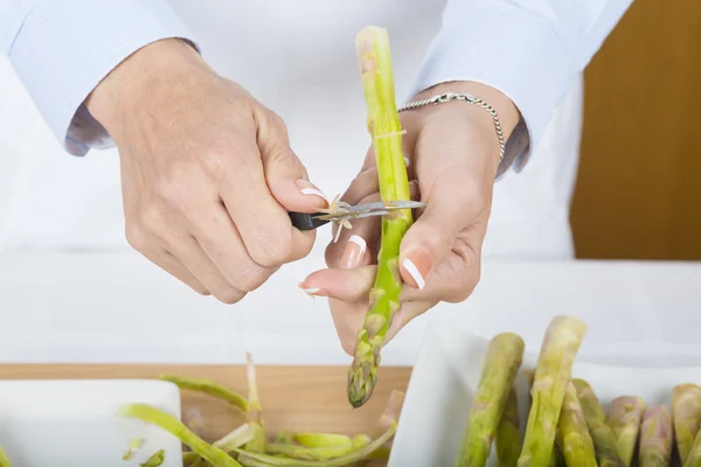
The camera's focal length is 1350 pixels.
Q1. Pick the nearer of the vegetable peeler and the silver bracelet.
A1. the vegetable peeler

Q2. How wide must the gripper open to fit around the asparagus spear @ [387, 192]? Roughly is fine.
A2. 16 mm

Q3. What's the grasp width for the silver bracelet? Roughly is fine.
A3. 5 mm

